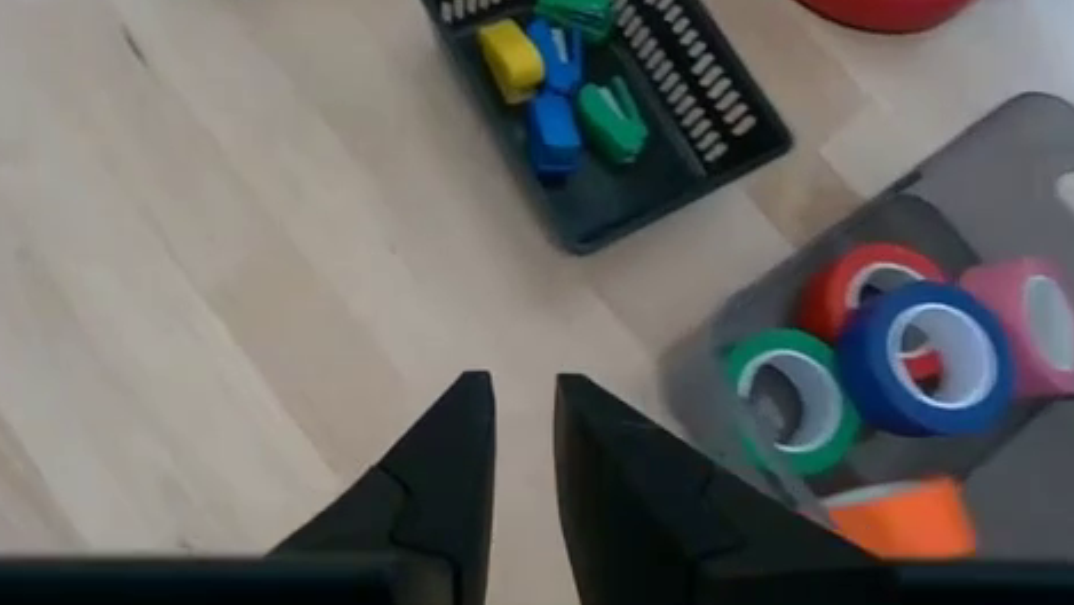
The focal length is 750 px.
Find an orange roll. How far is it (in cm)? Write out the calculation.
Location: (898, 523)
Opposite edges: (830, 517), (969, 517)
Size in pixels = 969 - 830 = 139 px
Physical size: about 5.0 cm
Distance = focal length * physical size / size in pixels = 750 * 5.0 / 139 = 27.0 cm
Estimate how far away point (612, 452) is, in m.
0.078
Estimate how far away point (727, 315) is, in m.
0.321
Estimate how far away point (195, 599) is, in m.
0.033
